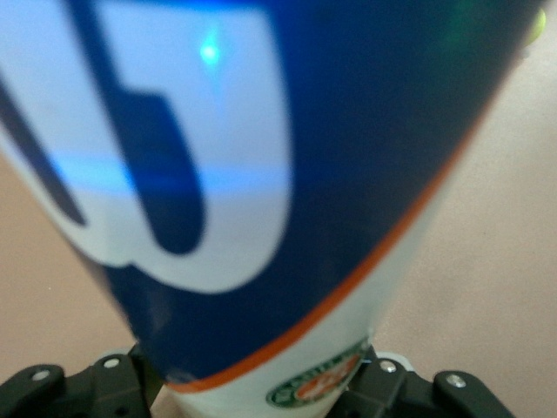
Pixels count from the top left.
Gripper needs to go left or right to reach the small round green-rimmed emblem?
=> Right.
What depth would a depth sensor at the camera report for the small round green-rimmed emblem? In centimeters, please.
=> 7.6 cm.
